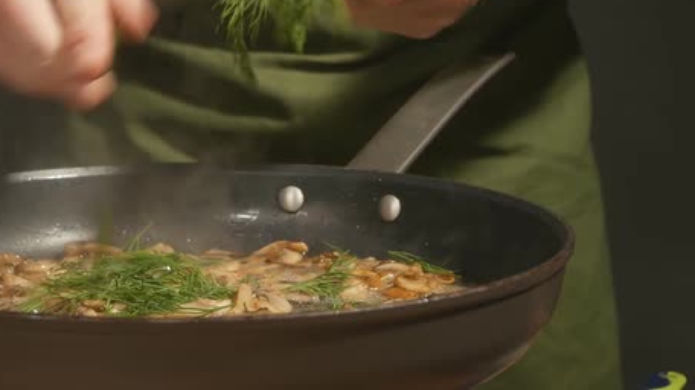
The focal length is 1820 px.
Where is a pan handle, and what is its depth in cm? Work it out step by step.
Position in the image: (427, 115)
Edge pixels: (361, 169), (512, 54)
Size in the image = sqrt((512 - 361)^2 + (169 - 54)^2) = 190 px
True size: about 8.0 cm
Depth = focal length * true size / size in the image = 1820 * 8.0 / 190 = 76.6 cm
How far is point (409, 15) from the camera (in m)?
0.71
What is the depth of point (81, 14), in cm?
56.7
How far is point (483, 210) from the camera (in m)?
0.70
